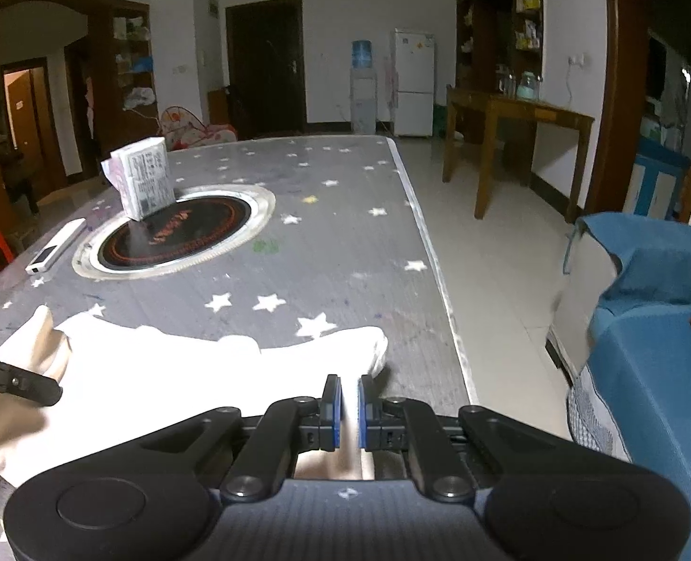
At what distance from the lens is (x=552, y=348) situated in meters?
1.091

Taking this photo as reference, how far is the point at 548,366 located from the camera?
3.543ft

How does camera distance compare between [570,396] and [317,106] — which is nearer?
[570,396]

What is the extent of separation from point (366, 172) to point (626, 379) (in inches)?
29.83

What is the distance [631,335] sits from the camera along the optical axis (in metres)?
0.663

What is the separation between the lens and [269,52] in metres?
3.913

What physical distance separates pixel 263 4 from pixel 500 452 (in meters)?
5.192

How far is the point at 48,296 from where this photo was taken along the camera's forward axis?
31.7 cm

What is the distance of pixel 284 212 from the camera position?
464mm

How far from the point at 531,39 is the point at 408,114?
1.972 metres

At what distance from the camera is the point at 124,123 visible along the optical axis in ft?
9.827

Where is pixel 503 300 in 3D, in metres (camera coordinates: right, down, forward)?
(0.685, 0.082, 1.415)

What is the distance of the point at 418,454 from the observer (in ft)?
0.214

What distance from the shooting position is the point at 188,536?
1.50 inches

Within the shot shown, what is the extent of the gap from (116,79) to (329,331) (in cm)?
396.3

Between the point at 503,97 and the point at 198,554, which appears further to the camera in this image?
the point at 503,97

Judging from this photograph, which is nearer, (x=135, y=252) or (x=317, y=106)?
(x=135, y=252)

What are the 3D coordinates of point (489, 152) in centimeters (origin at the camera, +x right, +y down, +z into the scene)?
(83.9, -76.2, 185.4)

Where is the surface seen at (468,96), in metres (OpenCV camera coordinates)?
(0.780, -1.190, 1.941)

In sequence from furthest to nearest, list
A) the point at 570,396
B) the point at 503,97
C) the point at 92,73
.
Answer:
the point at 92,73 > the point at 503,97 > the point at 570,396

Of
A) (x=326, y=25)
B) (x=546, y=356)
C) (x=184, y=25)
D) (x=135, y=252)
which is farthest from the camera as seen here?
(x=326, y=25)

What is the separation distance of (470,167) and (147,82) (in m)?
3.696

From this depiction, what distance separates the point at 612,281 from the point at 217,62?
476.9 centimetres
